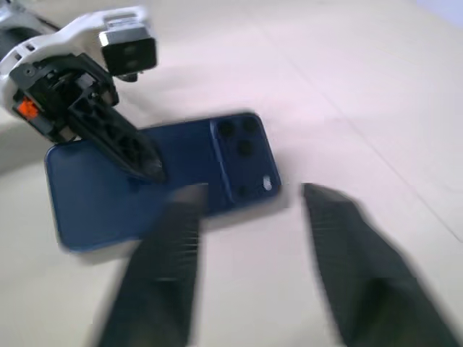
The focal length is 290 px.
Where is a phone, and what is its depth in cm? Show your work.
Pixel: (243, 182)
Edge pixels: (51, 201), (274, 161)
Size in pixels = √((274 − 51)² + (201 − 161)²) = 227 px
Physical size ≈ 16.1 cm
Distance = focal length × physical size / size in pixels = 290 × 16.1 / 227 = 20.6 cm
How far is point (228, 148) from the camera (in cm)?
22.1
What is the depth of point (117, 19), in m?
0.188
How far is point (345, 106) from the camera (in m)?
0.318
